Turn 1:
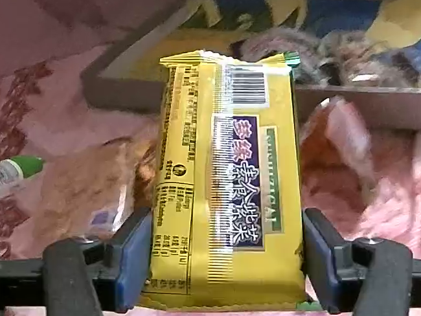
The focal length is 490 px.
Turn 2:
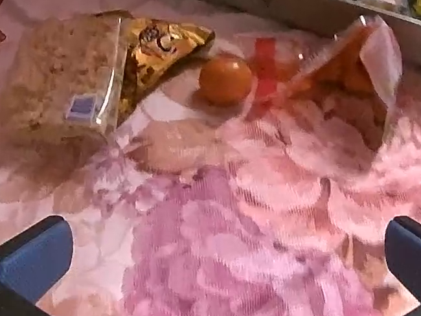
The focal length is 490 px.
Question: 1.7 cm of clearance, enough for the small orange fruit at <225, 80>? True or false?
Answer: false

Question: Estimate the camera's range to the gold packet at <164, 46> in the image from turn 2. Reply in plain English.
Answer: The gold packet at <164, 46> in the image from turn 2 is at a depth of 33 cm.

